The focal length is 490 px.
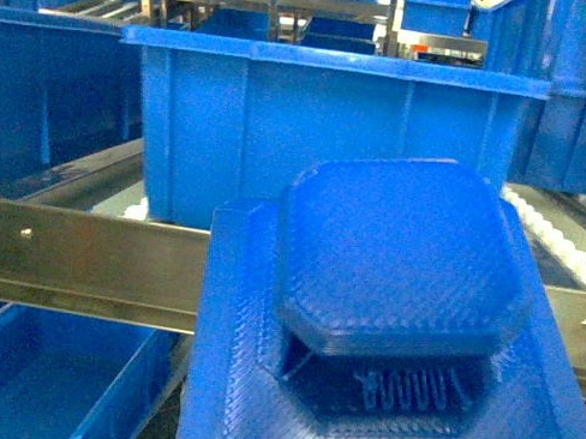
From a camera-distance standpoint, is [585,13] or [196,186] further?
[585,13]

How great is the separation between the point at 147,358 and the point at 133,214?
20.74 inches

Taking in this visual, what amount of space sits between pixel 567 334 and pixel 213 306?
0.40 meters

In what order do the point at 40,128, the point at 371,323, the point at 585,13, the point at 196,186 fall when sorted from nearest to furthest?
the point at 371,323 < the point at 196,186 < the point at 40,128 < the point at 585,13

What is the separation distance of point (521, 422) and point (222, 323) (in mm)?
40

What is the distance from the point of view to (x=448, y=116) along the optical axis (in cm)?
38.8

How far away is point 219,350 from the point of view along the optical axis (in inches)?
2.51

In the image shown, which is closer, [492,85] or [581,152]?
[492,85]

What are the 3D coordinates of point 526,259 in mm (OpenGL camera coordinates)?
(31, -5, -63)

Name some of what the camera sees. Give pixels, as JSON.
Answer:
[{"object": "empty blue bin", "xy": [15, 413]}]

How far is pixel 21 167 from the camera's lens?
50.1 cm

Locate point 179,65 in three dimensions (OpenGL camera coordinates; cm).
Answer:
(-9.2, 12.6, -40.6)

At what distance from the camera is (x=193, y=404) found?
0.201 ft

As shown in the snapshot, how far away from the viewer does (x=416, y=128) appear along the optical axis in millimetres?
394

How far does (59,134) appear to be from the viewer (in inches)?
21.95

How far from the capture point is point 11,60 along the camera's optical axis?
48.4cm

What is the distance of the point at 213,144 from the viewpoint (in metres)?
0.42
